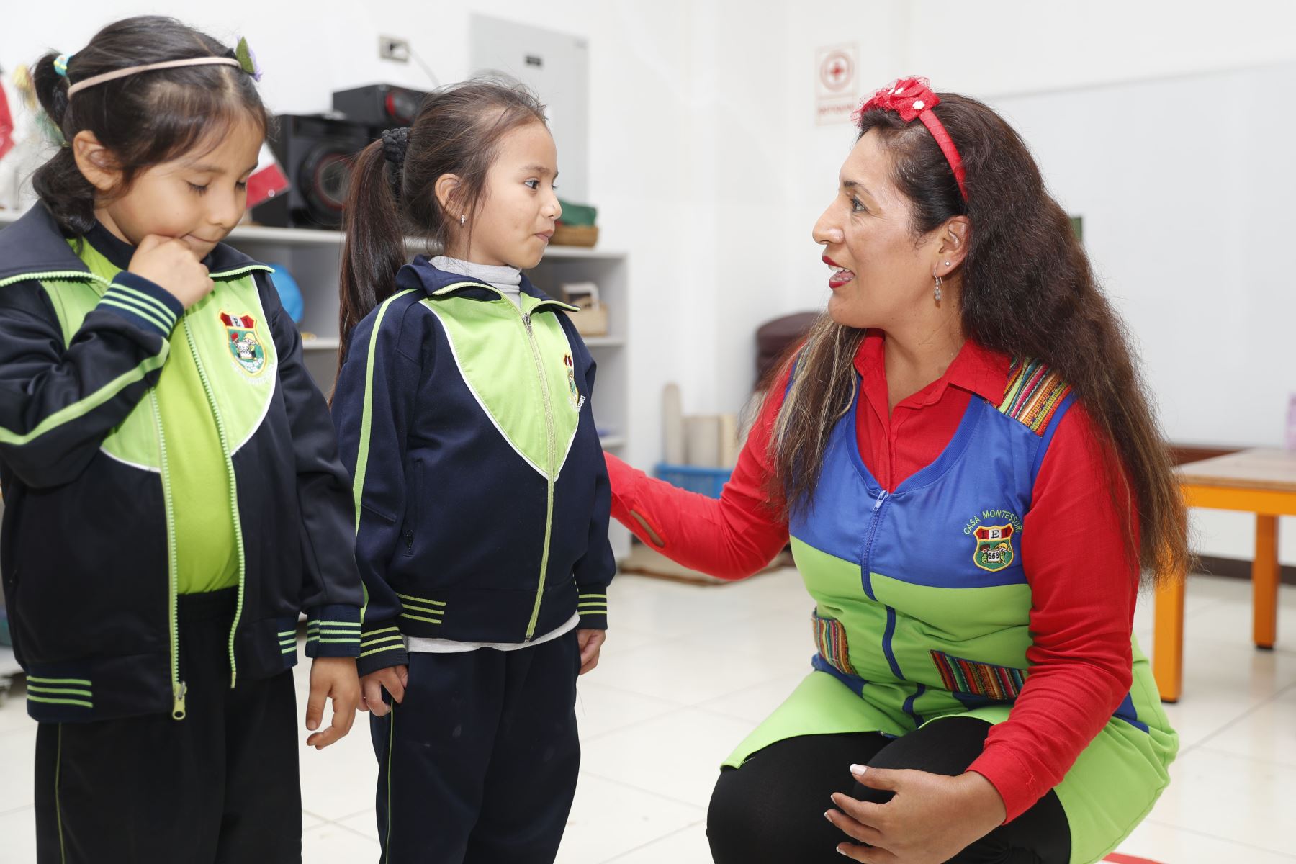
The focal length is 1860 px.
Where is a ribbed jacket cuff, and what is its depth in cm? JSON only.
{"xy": [142, 303], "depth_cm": 152.8}
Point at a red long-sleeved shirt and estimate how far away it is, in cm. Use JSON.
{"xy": [1051, 554], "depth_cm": 177.0}
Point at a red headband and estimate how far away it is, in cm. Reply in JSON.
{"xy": [921, 109], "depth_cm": 185.8}
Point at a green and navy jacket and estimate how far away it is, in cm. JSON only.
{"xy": [473, 466], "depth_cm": 184.1}
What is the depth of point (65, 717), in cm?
155.6
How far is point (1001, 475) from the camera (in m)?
1.81
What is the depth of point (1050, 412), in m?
1.82
